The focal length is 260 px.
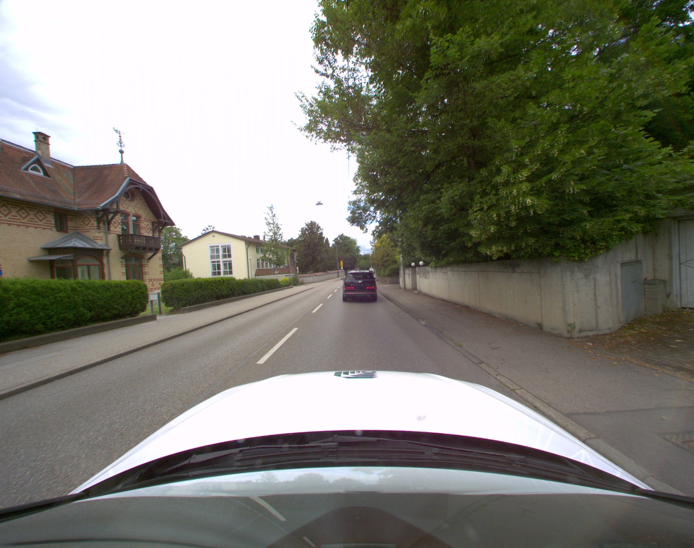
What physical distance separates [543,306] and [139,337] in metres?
10.7

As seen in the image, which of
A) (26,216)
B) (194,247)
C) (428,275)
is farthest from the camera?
(194,247)

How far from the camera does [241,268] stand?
46616 millimetres

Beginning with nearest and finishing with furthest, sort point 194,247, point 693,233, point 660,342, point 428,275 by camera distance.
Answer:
point 660,342 < point 693,233 < point 428,275 < point 194,247

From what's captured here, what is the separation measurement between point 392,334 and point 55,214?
2295cm

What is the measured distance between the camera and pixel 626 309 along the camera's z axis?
5412 mm

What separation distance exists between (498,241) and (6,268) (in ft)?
77.1

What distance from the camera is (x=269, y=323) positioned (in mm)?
8740

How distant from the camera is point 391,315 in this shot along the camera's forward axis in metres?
9.77

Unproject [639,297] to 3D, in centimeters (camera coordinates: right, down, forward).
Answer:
(651, 56, 588)

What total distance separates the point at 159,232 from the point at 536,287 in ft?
92.3

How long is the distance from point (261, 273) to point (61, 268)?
92.5 ft

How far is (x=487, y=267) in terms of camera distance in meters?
7.71

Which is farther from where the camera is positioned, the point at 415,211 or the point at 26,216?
the point at 26,216

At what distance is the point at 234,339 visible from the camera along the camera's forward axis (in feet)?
22.0

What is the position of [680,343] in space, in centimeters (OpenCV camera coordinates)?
(533, 114, 421)

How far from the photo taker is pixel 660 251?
20.8ft

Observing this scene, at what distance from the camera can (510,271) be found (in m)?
6.59

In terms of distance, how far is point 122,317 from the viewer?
9990 millimetres

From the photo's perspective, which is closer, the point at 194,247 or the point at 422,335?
the point at 422,335

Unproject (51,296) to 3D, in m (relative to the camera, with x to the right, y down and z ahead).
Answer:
(-8.47, 0.66, 7.32)

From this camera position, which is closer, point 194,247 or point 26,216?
point 26,216

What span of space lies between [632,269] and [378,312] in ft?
23.6
